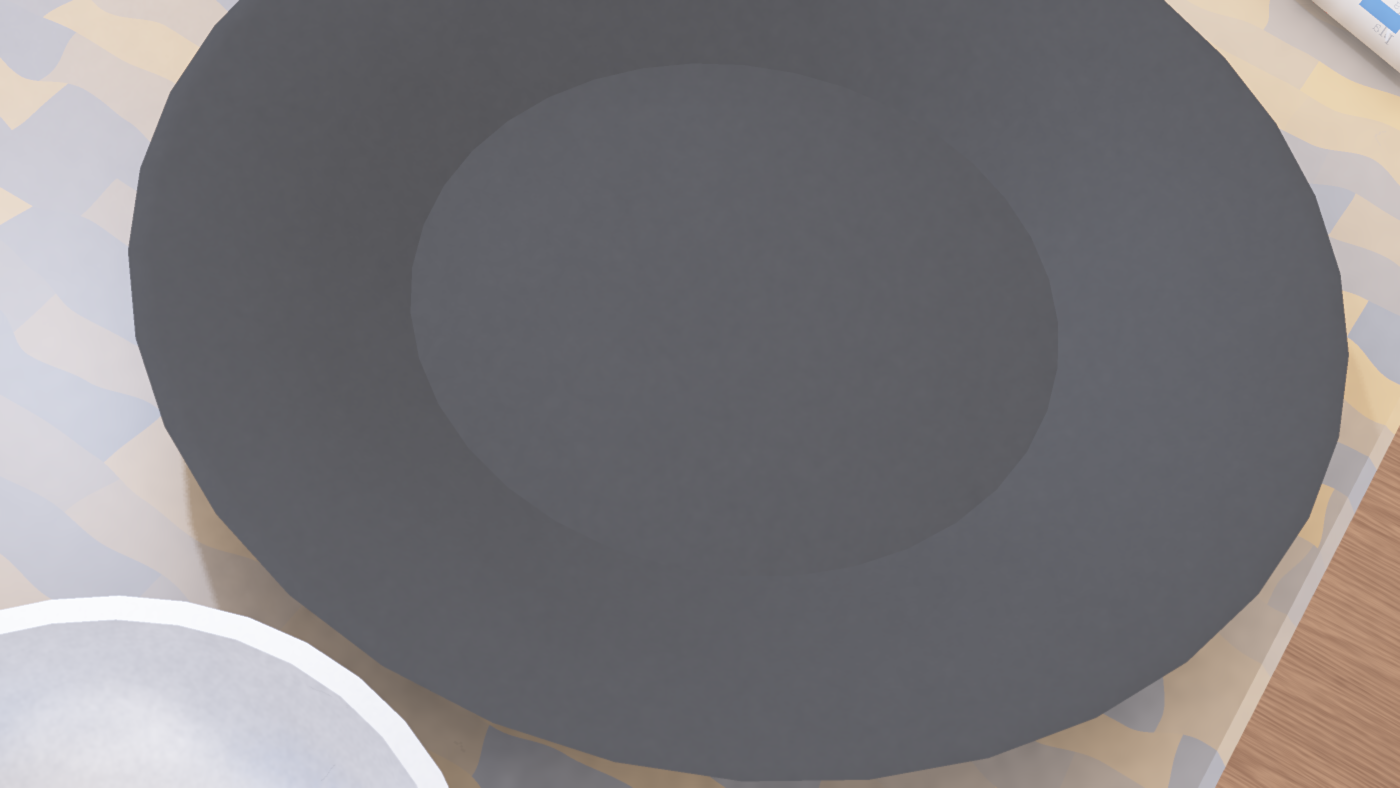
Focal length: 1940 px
additional distance pixel column 1360, row 750 beyond pixel column 827, row 165:
30.7 inches
depth to the plate @ column 744, row 357:
10.8 inches
pixel column 649, row 692 distance to camera:
9.0 inches
camera range to pixel column 173, row 272:
10.0 inches
pixel column 173, row 272–the plate @ column 744, row 357 distance:
3.1 inches
pixel column 294, row 474 camera depth:
9.5 inches
depth order pixel column 366, row 501 vs pixel column 895, row 276 - farther:
pixel column 895, row 276
distance between pixel column 294, row 474 and pixel column 827, row 165:
4.0 inches
